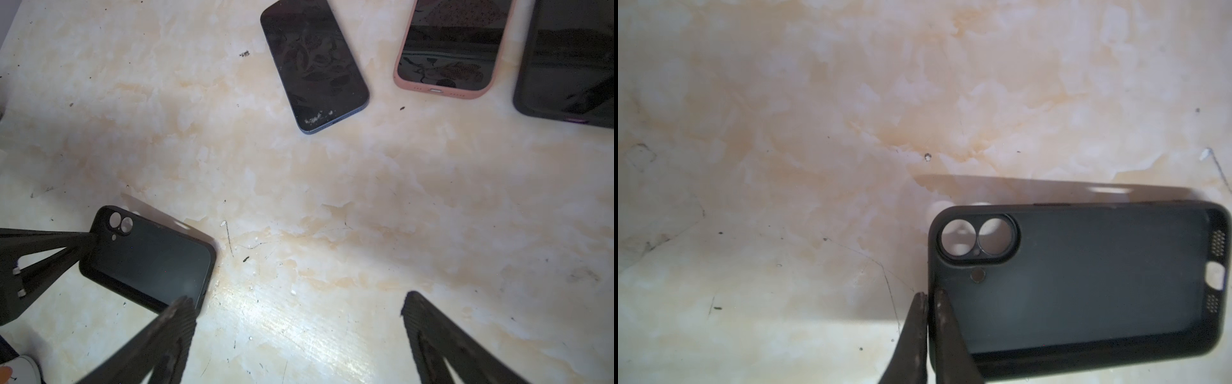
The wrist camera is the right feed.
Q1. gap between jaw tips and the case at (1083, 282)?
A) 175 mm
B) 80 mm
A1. B)

